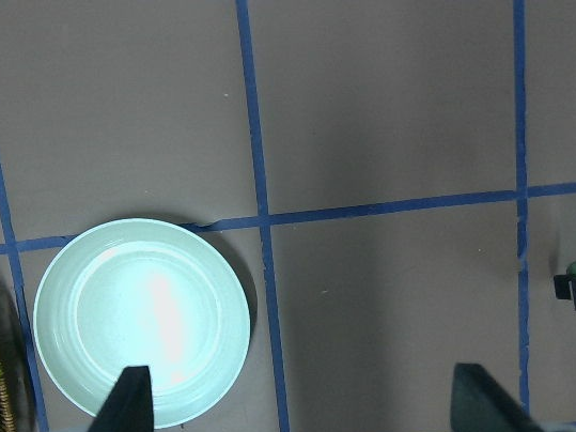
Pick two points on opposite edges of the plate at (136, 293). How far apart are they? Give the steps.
Actual span ≈ 19.5 cm
Edges: (35, 299), (248, 342)
Span in the image = sqrt((248 - 35)^2 + (342 - 299)^2) = 217 px
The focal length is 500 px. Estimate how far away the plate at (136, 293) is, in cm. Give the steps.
Distance from the camera = focal length * actual span / span in the image = 500 * 19.5 / 217 = 44.9 cm
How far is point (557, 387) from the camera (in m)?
0.492
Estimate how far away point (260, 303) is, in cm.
47.5
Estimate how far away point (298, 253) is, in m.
0.468
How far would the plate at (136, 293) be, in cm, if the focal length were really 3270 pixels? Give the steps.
Distance from the camera = focal length * actual span / span in the image = 3270 * 19.5 / 217 = 293.8 cm
